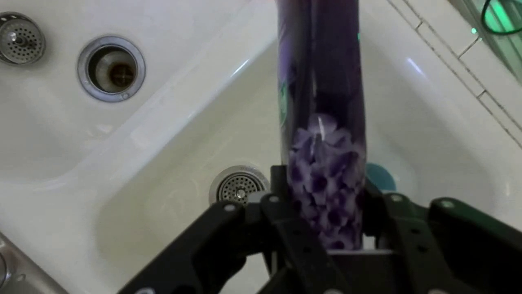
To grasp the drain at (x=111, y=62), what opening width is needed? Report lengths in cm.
It measures about 11.2 cm.

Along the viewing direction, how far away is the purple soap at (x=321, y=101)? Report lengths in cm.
I'd estimate 12.6 cm.

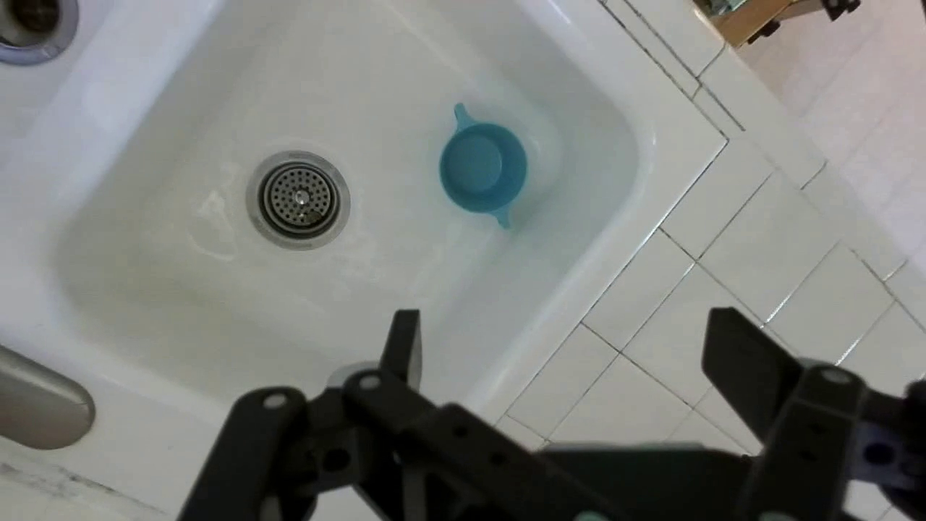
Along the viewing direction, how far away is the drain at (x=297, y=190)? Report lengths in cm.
I'd estimate 60.7 cm.

